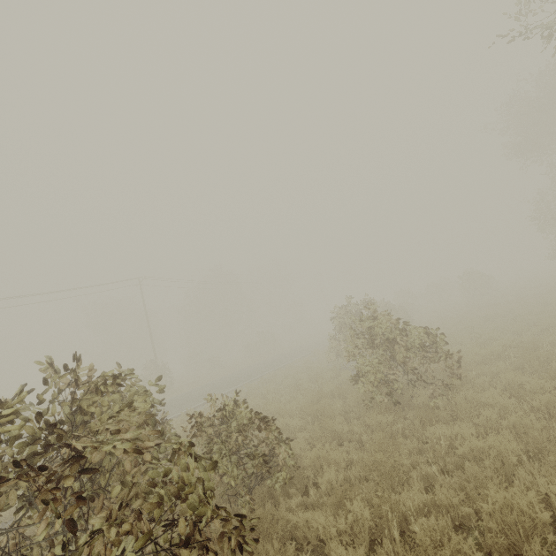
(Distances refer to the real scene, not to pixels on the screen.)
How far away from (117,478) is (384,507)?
12.1ft

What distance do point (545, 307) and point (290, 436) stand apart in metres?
14.5

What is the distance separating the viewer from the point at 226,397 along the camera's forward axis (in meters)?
6.26

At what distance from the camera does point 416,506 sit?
4.19 meters

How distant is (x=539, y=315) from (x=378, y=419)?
11.9m

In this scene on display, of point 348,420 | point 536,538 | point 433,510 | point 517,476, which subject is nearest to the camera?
point 536,538

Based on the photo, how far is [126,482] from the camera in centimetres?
362

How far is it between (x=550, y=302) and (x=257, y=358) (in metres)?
27.8

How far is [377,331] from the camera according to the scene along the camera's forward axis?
8277 mm

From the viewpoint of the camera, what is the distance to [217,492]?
5886 mm

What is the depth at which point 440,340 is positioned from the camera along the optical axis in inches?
317

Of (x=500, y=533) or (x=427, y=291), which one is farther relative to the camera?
(x=427, y=291)

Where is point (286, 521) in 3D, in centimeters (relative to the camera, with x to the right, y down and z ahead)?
(15, 405, 469)

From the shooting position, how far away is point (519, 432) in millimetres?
5208

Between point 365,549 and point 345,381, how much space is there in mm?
7832

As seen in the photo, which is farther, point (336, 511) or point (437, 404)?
point (437, 404)

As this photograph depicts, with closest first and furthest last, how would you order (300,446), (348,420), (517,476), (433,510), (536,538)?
(536,538) → (433,510) → (517,476) → (300,446) → (348,420)

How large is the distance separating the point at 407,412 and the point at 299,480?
11.6ft

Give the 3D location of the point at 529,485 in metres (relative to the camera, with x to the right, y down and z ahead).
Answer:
(3.46, 2.88, 3.90)

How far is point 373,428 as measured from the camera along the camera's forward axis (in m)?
7.00

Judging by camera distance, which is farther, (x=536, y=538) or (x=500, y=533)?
(x=500, y=533)
